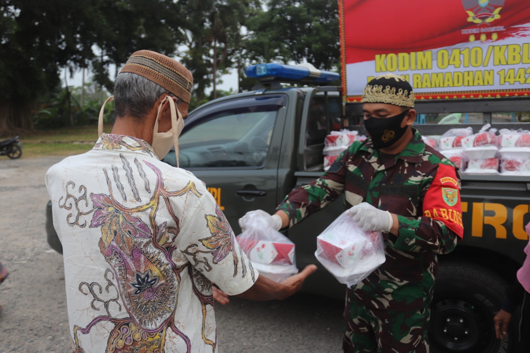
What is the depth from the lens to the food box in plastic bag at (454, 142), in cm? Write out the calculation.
Edges: (439, 139), (465, 137)
True size parallel to the image plane ≈ 17.7 cm
Apparent size = √((465 − 439)² + (139 − 137)²) = 26 px
Focal length ≈ 440 px
Distance from the camera = focal length × true size / apparent size = 440 × 17.7 / 26 = 299.5 cm
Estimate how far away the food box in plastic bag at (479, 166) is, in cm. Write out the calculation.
Edges: (467, 165), (498, 165)
True size parallel to the image plane ≈ 19.8 cm
Apparent size = 498 − 467 = 31 px
Distance from the camera = focal length × true size / apparent size = 440 × 19.8 / 31 = 281.0 cm
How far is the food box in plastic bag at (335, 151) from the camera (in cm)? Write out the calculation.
Edges: (322, 150), (347, 147)
True size parallel to the image plane ≈ 19.1 cm
Apparent size = √((347 − 322)² + (150 − 147)²) = 25 px
Distance from the camera = focal length × true size / apparent size = 440 × 19.1 / 25 = 336.2 cm
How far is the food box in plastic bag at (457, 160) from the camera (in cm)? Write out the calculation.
Edges: (441, 150), (463, 171)
True size parallel to the image plane ≈ 20.1 cm
Apparent size = √((463 − 441)² + (171 − 150)²) = 30 px
Distance from the camera = focal length × true size / apparent size = 440 × 20.1 / 30 = 294.8 cm
